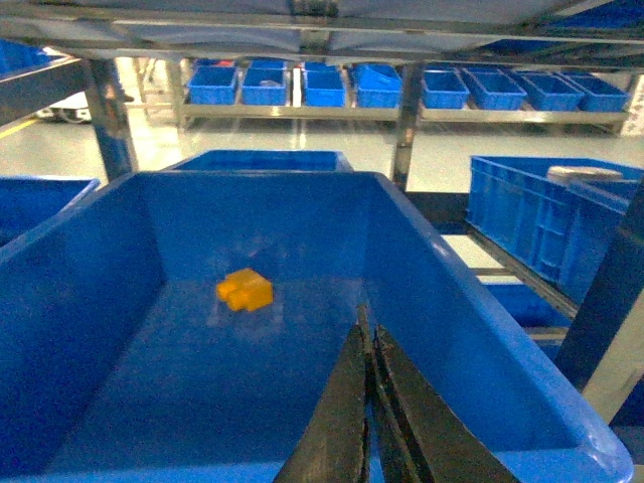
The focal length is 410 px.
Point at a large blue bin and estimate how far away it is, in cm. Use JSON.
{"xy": [133, 376], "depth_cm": 43.9}
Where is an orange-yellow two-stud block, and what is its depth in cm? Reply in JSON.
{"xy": [245, 289], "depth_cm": 54.7}
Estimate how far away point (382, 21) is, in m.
0.393
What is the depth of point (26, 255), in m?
0.321
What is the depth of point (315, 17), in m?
0.388
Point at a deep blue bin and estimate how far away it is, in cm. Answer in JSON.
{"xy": [222, 160], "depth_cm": 96.2}
